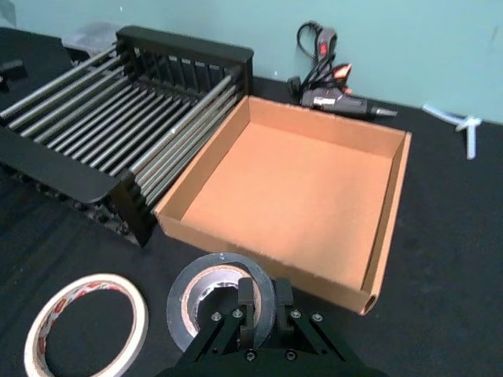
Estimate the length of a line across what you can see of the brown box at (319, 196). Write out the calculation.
True size ≈ 20.2 cm
Edges: (201, 150), (393, 226)
Size in pixels = sqrt((393 - 201)^2 + (226 - 150)^2) = 206 px
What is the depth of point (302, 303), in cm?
26.0
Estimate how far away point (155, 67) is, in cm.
45.6
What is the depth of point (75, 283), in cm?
27.0
